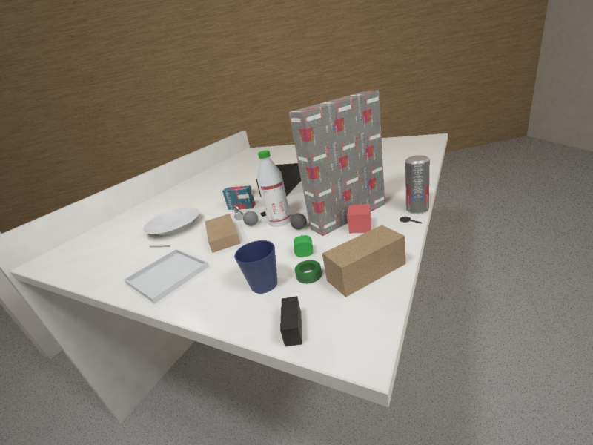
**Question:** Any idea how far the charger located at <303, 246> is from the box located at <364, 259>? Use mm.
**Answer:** It's about 167 mm.

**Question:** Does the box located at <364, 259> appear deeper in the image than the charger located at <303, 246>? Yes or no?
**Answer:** No.

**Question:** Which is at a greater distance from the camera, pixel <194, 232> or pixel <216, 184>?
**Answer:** Farther: pixel <216, 184>

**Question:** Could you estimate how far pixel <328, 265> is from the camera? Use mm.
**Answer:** The camera is 538 mm from pixel <328, 265>.

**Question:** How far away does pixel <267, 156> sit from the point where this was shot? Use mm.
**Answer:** About 747 mm from the camera.

